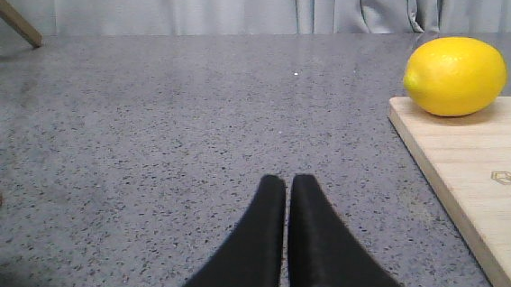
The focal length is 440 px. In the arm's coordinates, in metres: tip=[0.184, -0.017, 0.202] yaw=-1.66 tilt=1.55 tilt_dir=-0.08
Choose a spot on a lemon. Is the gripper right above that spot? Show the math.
Lemon: at (455, 75)
Where the gripper would land: below the image
Offset right in the image ≈ 0.130 m
Offset up in the image ≈ 0.219 m
Image right, in the arm's axes = (cos(yaw), sin(yaw)) = (cos(-1.66), sin(-1.66)) = (-0.089, -0.996)
Image up, in the arm's axes = (-sin(yaw), cos(yaw)) = (0.996, -0.089)
Move = offset right × image right + offset up × image up = 0.130 × (-0.089, -0.996) + 0.219 × (0.996, -0.089) = (0.207, -0.149) m
Goal = tip + move = (0.184, -0.017) + (0.207, -0.149) = (0.391, -0.166) m
Length of the move = √(0.207² + (-0.149)²) = 0.255 m
Lined up (within 0.02 m)? 0.255 ≥ 0.02, so no
